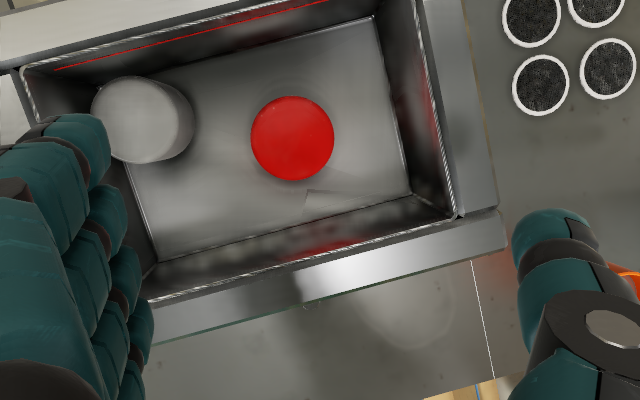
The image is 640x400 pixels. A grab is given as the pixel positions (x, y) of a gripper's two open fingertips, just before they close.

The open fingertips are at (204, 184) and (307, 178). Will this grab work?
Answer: No

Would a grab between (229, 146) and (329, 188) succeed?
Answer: No

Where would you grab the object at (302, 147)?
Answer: [[239, 143], [343, 132]]

